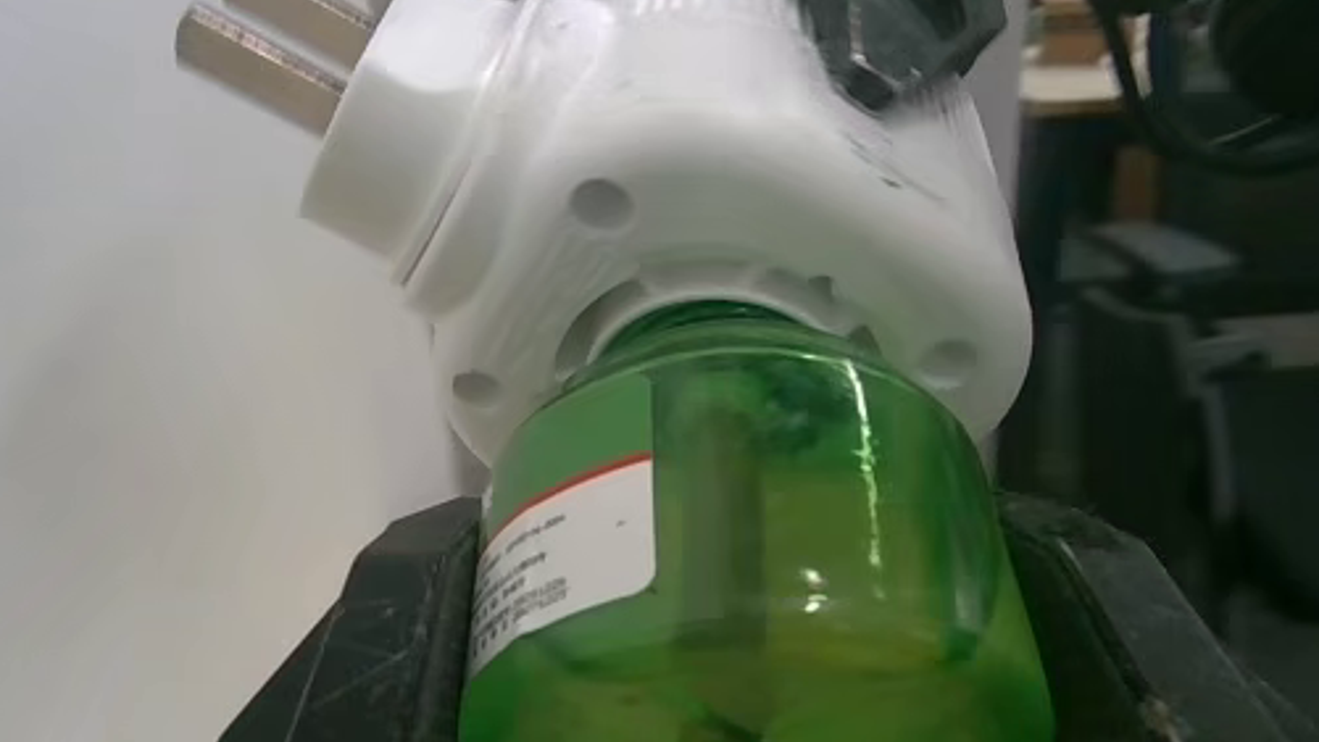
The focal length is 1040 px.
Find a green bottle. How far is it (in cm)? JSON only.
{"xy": [749, 648], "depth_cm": 6.2}
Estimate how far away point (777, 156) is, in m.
0.083
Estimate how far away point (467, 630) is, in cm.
7.8
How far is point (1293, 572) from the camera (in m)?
0.887
